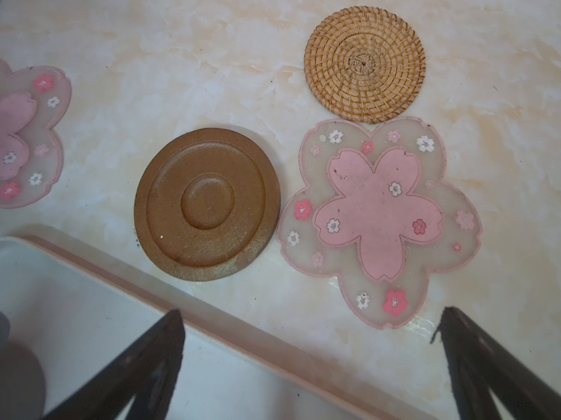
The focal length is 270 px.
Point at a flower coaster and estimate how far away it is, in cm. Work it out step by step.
Location: (378, 225)
Edge pixels: (304, 138), (437, 272)
Apparent span = √((437 - 304)² + (272 - 138)²) = 189 px
Real span ≈ 14.1 cm
Distance = focal length · real span / apparent span = 270 · 14.1 / 189 = 20.1 cm
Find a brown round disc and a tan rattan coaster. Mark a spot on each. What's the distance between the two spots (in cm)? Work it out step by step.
Brown round disc: pixel (206, 200), depth ≈ 20.8 cm
Tan rattan coaster: pixel (365, 52), depth ≈ 24.2 cm
Gap across the image ≈ 17.9 cm
Depth gap = 24.2 - 20.8 = 3.4 cm
Distance = √(gap across the image² + depth gap²) = √(17.9² + 3.4²) = 18.2 cm
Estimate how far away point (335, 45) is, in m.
0.242
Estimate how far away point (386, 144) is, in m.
0.224
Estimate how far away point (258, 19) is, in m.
0.256
